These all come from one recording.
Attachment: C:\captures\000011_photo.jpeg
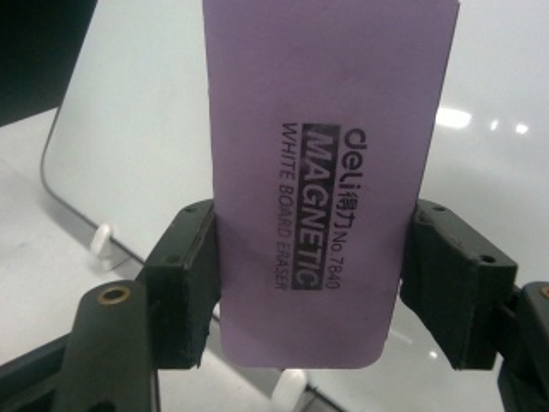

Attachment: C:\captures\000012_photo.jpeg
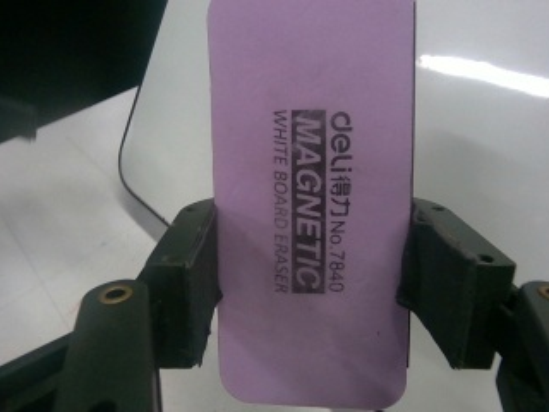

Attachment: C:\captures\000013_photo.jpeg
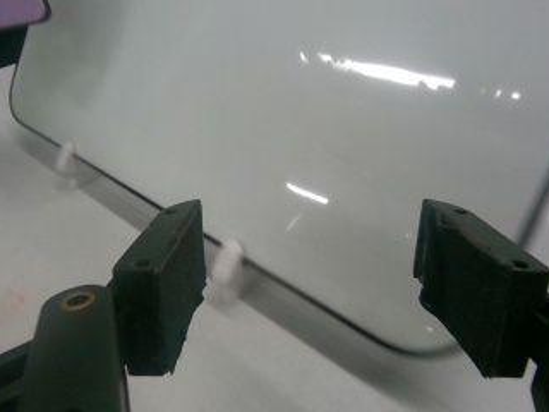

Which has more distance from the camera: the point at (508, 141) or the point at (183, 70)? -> the point at (183, 70)
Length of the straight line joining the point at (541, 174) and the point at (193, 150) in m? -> around 0.165 m
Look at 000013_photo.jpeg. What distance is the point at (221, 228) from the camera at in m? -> around 0.199 m
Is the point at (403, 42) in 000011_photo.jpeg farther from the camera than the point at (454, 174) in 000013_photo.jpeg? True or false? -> false
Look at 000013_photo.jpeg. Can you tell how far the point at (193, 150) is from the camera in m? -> around 0.214 m
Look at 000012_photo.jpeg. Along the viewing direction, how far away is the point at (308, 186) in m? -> around 0.091 m
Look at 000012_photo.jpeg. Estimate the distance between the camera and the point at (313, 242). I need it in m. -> around 0.093 m
